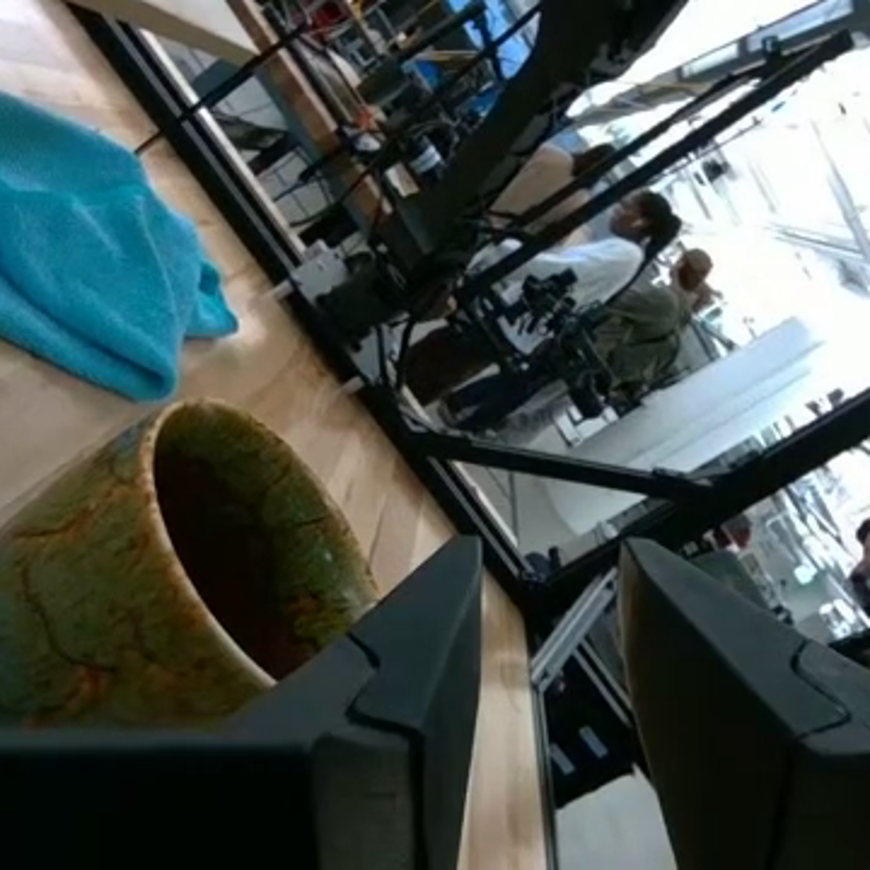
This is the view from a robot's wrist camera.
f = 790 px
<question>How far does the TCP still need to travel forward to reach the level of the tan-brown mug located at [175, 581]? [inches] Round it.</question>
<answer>2 inches</answer>
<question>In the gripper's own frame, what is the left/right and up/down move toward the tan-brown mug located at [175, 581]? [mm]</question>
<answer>Left 80 millimeters, down 33 millimeters</answer>
